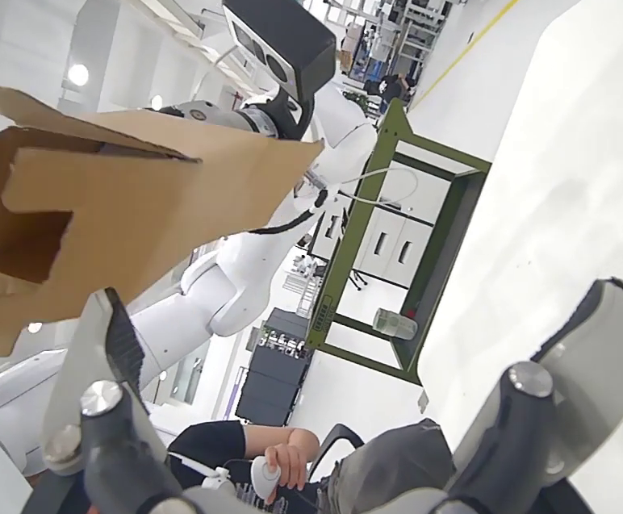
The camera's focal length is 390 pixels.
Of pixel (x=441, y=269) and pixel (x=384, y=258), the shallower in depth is pixel (x=441, y=269).
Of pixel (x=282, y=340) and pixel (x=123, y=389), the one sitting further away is pixel (x=282, y=340).
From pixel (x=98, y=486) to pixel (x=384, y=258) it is 192.1 centimeters.
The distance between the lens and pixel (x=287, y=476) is 76.1 centimeters.
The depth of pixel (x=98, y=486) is 6.3 centimeters.
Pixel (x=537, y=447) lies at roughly 6.7 centimeters from the camera.
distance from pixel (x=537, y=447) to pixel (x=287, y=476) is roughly 80.9 centimeters
